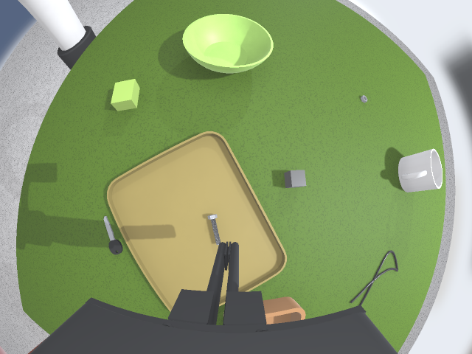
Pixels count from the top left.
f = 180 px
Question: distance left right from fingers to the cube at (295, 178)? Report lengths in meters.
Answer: Just about 0.076 m right.

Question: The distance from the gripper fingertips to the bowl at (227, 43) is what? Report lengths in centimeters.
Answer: It measures 29.7 cm.

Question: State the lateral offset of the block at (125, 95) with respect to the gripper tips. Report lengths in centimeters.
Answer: Close to 13.8 cm left.

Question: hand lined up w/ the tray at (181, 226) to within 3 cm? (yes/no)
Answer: No.

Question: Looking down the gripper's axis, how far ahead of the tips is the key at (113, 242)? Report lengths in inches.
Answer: Approximately 1.4 in.

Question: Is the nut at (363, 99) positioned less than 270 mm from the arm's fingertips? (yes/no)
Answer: No.

